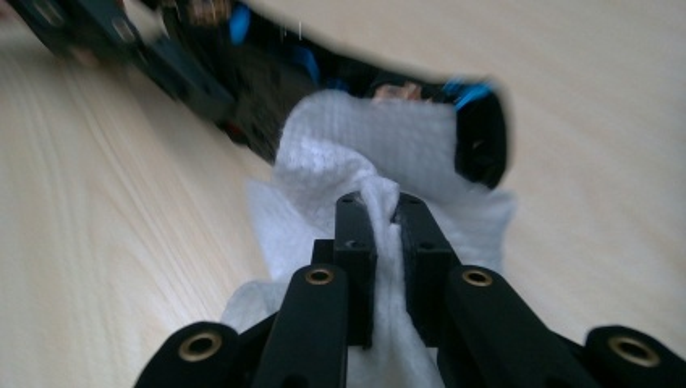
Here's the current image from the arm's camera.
Does the point at x=476, y=267 or the wipe near x=364, y=138 sit farther from the camera?
I'd go with the wipe near x=364, y=138.

What depth does the camera see the point at x=18, y=97 at (inches)?
Looks like 8.4 inches.

camera-to-point at x=112, y=44 minus camera-to-point at x=481, y=138 (inches)?
The point at x=112, y=44 sits 0.9 inches further back.

Estimate the camera's range to the point at x=264, y=101. Answer in inches.
About 6.0 inches from the camera.

between the point at x=214, y=296 and the point at x=591, y=89 which is further from camera
The point at x=591, y=89, by depth.

